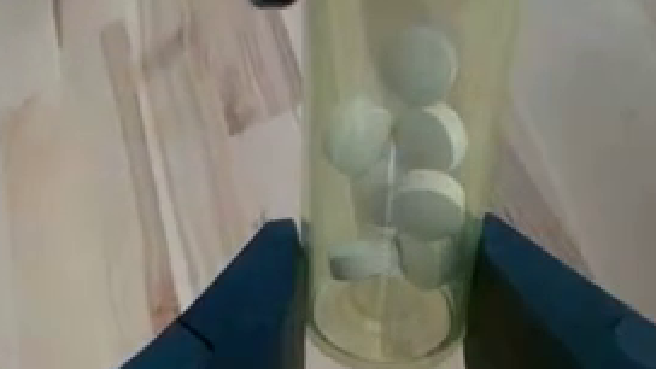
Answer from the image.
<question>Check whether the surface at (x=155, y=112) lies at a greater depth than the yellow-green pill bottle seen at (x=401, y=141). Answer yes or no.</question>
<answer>yes</answer>
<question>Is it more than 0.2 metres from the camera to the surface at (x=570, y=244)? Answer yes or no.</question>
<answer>yes</answer>
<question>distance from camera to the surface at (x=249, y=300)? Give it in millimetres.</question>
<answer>80</answer>
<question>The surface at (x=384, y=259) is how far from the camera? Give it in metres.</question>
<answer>0.097</answer>
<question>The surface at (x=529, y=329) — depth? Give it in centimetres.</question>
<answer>7.7</answer>
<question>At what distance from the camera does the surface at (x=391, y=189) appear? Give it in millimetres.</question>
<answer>94</answer>
